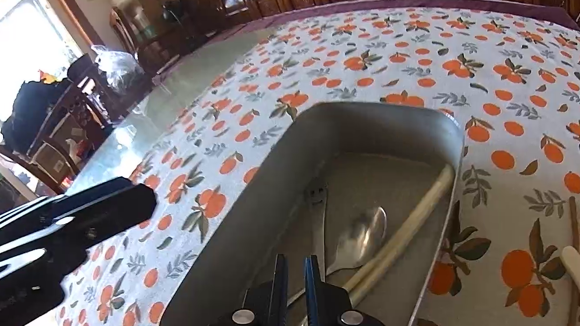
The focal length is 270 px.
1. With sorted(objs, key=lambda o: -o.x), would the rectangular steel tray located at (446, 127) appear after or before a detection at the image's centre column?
before
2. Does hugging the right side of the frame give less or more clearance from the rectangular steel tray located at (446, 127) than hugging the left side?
less
